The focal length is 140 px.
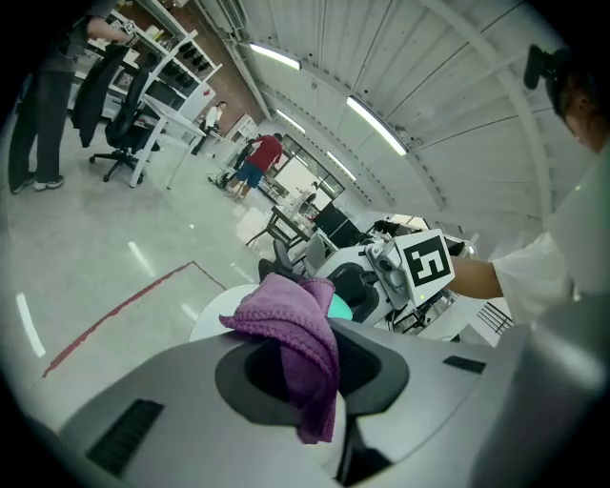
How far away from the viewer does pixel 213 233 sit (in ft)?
4.794

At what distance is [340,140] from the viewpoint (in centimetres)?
342.7

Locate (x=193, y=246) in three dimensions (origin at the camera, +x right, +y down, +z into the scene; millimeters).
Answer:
(-1026, 7, 1105)

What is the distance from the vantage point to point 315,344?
7.4 centimetres

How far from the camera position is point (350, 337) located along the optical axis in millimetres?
75

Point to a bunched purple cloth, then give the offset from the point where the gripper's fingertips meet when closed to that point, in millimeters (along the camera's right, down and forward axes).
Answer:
(291,319), offset (-17, -13, -36)

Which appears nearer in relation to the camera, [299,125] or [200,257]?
[200,257]

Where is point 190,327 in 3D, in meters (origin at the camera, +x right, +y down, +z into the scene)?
(-0.680, 0.478, 0.638)

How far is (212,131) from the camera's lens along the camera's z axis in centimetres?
289.8

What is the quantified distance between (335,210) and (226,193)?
2159mm

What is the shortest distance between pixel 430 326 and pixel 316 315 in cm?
187.8

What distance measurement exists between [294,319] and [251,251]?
189.1 centimetres

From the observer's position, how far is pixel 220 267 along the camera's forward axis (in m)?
1.203

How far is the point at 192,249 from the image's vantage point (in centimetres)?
107.5

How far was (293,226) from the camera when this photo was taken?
5.728 feet

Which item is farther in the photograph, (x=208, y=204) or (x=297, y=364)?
(x=208, y=204)

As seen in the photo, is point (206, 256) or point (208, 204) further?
point (208, 204)

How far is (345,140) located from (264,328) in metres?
4.389
